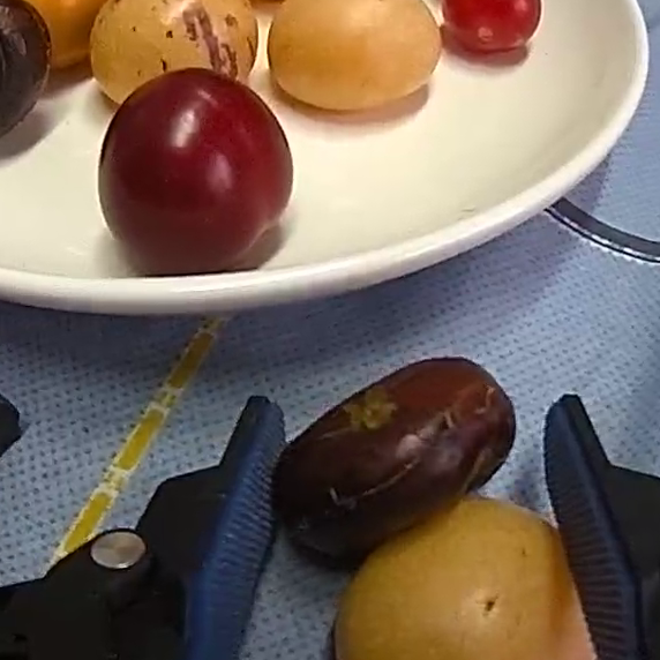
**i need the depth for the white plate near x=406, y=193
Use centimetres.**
17.1 cm

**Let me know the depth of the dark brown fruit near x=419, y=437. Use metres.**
0.103 m

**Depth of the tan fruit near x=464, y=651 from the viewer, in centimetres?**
8.7 cm

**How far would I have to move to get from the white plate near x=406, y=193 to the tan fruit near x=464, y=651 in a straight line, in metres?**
0.109 m

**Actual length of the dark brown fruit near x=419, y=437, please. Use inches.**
1.6 in

